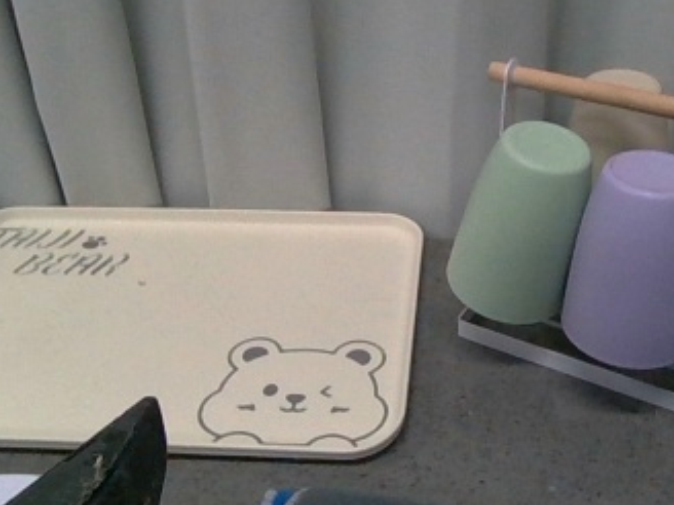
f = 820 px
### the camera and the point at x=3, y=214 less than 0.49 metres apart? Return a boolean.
false

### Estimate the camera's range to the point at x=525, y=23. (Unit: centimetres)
Maybe 58.6 centimetres.

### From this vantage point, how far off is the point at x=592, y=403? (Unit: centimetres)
Depth: 50.2 centimetres.

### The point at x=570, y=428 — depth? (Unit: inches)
Roughly 19.1 inches from the viewpoint.

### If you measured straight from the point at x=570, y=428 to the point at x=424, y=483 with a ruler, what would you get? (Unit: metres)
They're about 0.098 metres apart.

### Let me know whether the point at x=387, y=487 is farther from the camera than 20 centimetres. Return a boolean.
true

